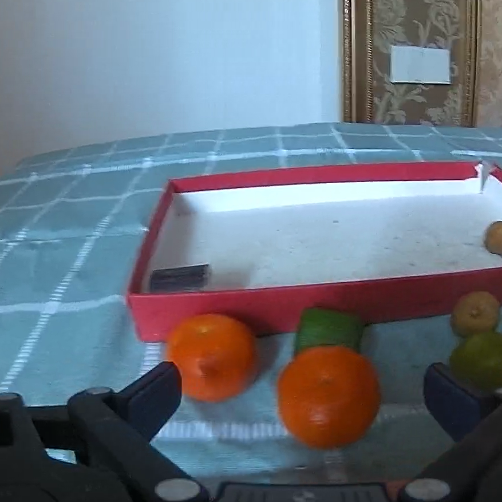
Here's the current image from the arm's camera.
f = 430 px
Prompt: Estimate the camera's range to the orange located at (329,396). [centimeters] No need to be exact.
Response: 15 cm, roughly.

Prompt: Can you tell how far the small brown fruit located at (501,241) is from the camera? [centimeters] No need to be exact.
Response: About 30 cm from the camera.

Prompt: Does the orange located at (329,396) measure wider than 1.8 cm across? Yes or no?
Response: yes

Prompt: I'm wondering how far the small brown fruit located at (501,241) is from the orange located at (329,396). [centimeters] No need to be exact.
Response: Roughly 21 cm.

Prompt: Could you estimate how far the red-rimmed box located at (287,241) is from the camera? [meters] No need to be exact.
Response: The red-rimmed box located at (287,241) sits about 0.33 m away.

